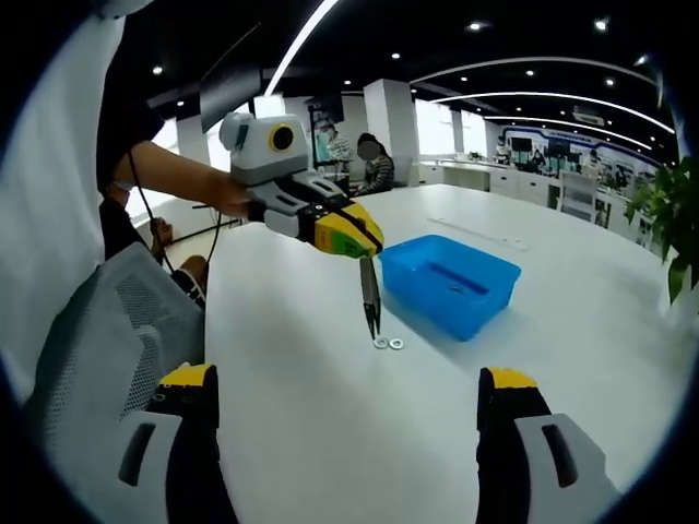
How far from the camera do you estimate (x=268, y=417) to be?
16.1cm

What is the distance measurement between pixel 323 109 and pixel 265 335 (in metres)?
2.100

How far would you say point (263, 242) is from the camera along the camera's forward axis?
57.8 centimetres

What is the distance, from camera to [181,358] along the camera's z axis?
9.04 inches

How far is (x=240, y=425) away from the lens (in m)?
0.151

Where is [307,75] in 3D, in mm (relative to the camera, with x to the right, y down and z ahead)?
(-791, -3514, 3120)

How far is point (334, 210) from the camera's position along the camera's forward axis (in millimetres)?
192

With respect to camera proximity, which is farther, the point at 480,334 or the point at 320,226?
the point at 480,334

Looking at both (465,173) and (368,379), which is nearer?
(368,379)

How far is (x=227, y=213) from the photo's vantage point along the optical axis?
0.243m

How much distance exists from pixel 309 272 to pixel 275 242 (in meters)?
0.212

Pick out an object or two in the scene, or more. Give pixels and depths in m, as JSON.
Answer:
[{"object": "tweezers", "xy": [369, 292], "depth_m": 0.182}]

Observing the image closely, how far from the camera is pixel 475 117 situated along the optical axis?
15.844ft

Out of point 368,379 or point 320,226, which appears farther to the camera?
point 368,379

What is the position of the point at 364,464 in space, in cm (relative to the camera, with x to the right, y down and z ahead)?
(1.0, 14.4, 12.1)

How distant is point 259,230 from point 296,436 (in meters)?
0.649

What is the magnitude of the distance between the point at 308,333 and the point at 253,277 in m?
0.201

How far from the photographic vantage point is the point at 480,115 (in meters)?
4.781
